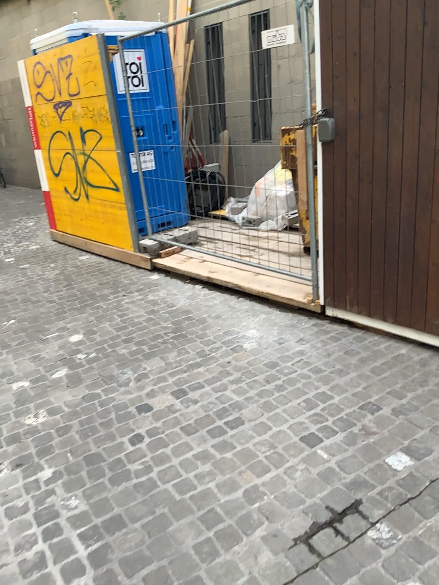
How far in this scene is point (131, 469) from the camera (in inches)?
88.8

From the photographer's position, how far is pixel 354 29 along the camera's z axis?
107 inches

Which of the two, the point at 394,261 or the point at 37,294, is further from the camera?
the point at 37,294

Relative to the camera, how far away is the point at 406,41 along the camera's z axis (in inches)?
98.8

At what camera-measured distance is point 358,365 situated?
289cm

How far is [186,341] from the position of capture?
3.42m

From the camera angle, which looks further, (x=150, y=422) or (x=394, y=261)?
(x=394, y=261)

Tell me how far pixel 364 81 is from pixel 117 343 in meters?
2.25

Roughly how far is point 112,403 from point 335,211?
5.80ft

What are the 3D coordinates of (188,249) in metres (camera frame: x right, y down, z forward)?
(-0.30, -0.43, 4.98)

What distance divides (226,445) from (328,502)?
55cm

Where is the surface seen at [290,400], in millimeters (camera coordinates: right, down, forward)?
(370, 564, 2629)

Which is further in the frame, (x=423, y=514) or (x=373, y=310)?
(x=373, y=310)

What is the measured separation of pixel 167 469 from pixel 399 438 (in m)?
1.05

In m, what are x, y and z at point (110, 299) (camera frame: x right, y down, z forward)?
(-0.94, 0.06, 4.33)

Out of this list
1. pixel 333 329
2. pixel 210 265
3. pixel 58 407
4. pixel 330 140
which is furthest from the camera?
pixel 210 265

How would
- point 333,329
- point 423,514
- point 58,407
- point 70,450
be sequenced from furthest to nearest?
point 333,329 → point 58,407 → point 70,450 → point 423,514

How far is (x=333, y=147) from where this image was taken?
3.02 meters

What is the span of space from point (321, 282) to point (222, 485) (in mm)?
1751

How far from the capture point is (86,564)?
1.81 m

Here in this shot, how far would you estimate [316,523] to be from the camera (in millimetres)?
1872

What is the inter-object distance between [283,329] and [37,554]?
2.03 m

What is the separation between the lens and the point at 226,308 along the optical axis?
388 centimetres
